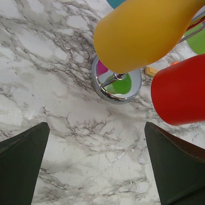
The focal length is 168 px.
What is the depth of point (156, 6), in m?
0.15
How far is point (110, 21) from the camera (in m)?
0.19
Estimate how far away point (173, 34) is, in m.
0.17
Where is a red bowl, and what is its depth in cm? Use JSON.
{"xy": [197, 87], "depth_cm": 18.1}
